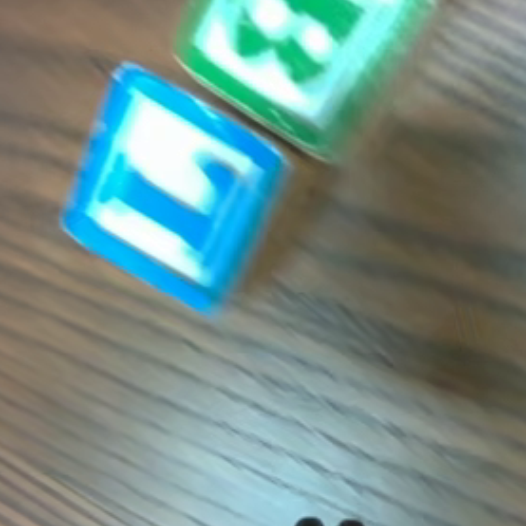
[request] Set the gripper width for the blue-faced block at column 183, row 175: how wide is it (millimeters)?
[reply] 31 mm.
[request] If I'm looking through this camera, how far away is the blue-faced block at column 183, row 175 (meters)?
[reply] 0.097 m.
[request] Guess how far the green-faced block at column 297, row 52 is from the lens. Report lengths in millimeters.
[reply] 89 mm.
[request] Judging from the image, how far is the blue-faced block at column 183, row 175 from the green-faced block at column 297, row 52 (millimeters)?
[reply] 26 mm.
